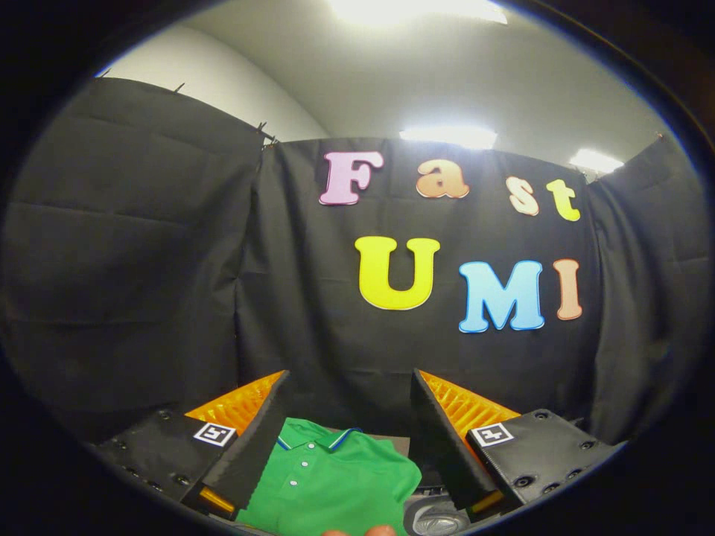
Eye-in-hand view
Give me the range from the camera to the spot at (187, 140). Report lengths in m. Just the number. 0.542
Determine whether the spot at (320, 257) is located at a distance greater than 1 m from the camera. No
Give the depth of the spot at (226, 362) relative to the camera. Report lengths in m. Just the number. 0.711
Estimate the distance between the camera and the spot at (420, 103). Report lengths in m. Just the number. 1.441
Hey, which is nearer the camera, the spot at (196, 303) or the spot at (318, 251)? spot at (196, 303)
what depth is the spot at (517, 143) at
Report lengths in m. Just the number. 1.668
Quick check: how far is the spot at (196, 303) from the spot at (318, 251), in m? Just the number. 0.477
